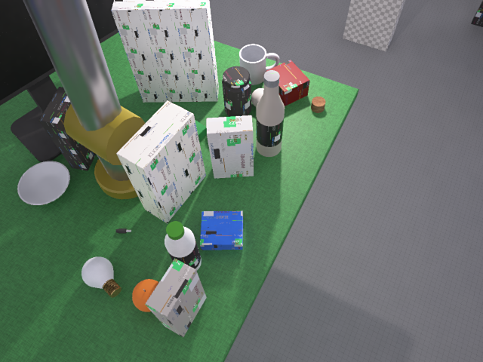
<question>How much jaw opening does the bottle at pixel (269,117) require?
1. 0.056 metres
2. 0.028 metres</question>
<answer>1</answer>
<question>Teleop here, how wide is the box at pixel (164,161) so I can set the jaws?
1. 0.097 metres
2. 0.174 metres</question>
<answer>2</answer>
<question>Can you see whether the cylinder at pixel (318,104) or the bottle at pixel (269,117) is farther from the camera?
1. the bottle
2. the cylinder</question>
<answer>2</answer>
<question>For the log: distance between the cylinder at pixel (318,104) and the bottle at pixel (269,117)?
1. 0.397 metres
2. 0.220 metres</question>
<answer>2</answer>
